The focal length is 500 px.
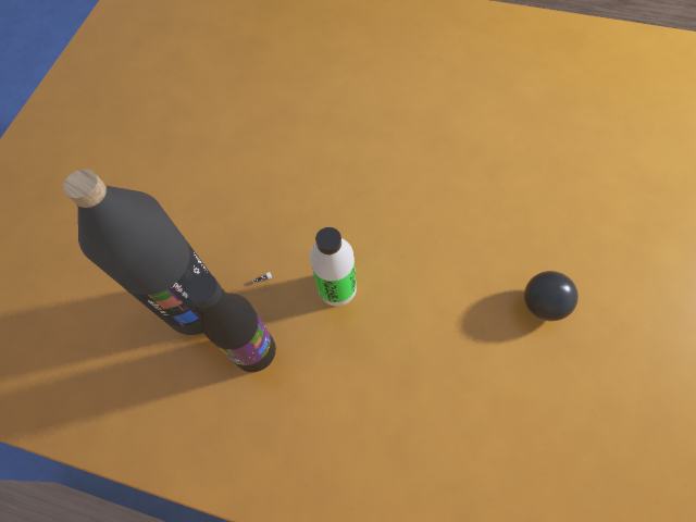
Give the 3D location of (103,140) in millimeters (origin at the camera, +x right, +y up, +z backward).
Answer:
(-417, 205, -856)

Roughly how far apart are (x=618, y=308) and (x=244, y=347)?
1.653 feet

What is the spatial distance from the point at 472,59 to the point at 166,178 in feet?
1.87

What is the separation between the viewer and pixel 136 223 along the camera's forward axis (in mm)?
480

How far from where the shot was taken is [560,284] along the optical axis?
0.64 metres

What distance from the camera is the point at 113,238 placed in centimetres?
47.2

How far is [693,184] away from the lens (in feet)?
2.51

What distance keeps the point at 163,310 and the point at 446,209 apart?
430mm

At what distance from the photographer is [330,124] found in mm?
847

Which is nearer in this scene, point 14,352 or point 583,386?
point 583,386

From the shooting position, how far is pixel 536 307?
25.47 inches

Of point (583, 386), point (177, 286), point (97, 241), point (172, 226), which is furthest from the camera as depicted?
point (583, 386)

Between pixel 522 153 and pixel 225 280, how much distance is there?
0.51 m

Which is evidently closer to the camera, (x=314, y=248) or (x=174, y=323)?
(x=314, y=248)

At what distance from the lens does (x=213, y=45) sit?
0.94 meters

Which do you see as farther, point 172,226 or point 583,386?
point 583,386

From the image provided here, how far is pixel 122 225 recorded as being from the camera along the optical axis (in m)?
0.47

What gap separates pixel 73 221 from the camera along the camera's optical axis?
790 mm

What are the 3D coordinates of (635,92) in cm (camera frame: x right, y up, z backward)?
(48.5, 28.3, -84.4)

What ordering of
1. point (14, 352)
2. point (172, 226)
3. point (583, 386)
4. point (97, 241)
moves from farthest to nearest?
point (14, 352)
point (583, 386)
point (172, 226)
point (97, 241)

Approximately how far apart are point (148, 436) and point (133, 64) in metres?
0.67

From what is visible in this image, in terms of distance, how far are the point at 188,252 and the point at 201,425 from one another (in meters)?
0.23

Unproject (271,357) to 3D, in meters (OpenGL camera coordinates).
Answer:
(-0.102, -0.128, -0.668)
